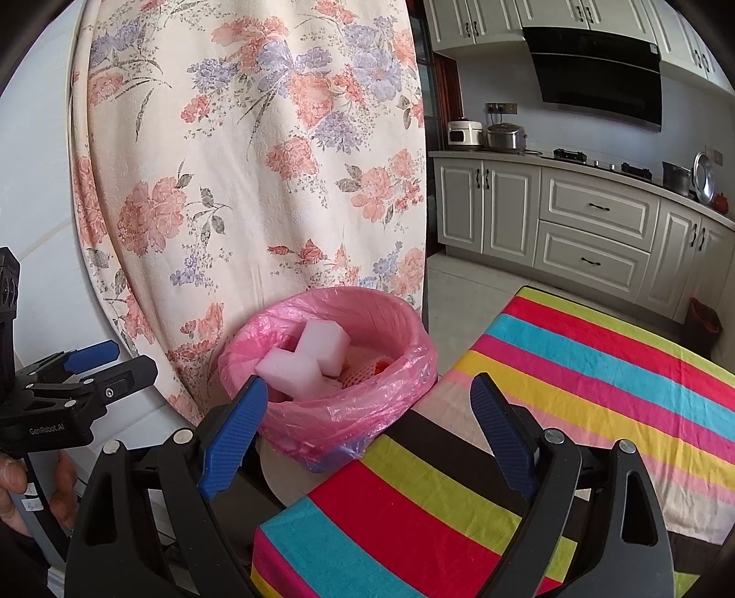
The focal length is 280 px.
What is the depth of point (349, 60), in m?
0.376
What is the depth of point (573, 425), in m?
0.242
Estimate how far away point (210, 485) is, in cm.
5.9
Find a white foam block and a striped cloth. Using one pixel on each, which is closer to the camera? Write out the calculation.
White foam block: at (325, 339), depth ≈ 40.3 cm
Striped cloth: at (422, 518), depth ≈ 20.3 cm
Compare the depths: 20.3 < 40.3
Closer: striped cloth
